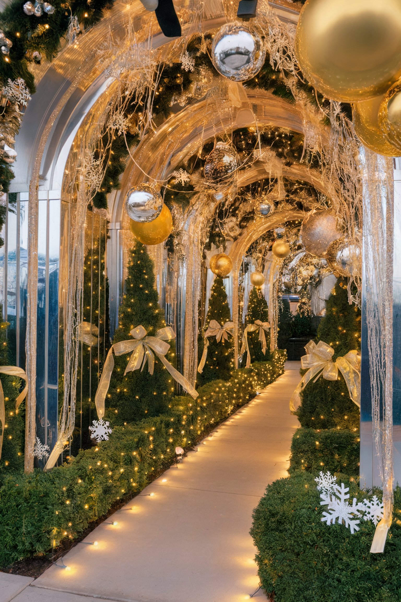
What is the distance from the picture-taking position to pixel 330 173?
12.0ft

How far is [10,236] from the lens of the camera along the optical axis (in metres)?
3.79

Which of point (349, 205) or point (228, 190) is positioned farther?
point (228, 190)

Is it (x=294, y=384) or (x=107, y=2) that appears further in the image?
(x=294, y=384)

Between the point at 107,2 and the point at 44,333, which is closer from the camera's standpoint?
the point at 107,2

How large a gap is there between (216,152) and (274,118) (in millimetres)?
1444

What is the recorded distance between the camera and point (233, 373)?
27.8 feet

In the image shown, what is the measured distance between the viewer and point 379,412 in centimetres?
256

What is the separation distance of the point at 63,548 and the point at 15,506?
1.65 feet

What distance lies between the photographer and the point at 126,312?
4.57 meters

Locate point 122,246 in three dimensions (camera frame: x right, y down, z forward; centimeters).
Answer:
(-99, -68, 565)

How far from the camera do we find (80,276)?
3.78 metres

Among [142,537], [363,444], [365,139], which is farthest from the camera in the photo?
[142,537]

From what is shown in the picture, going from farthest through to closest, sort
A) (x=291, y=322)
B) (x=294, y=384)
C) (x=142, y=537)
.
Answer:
(x=291, y=322) → (x=294, y=384) → (x=142, y=537)

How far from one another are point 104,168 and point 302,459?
3396 mm

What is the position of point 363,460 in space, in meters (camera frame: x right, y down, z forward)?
(0.99, 0.97, 2.71)

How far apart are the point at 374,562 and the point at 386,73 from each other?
216 centimetres

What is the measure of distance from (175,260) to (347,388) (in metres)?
3.28

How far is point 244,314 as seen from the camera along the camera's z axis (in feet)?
37.4

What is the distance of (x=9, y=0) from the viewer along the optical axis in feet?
9.66

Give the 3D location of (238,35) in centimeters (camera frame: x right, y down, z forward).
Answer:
(21, -147, 247)

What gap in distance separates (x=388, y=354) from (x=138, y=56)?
2.79m

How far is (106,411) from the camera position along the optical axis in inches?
179
